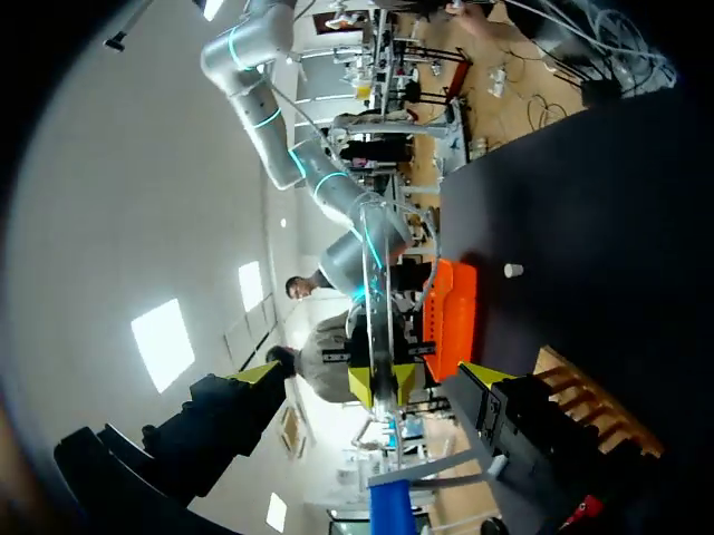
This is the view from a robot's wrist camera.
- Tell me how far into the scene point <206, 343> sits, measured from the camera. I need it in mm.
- 1960 millimeters
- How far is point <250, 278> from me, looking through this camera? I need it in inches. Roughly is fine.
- 122 inches
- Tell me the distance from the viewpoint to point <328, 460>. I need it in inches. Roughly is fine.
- 153 inches
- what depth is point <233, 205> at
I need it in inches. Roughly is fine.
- 104 inches
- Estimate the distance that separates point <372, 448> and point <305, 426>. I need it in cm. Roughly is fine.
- 252 centimeters
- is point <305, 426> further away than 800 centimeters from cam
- no
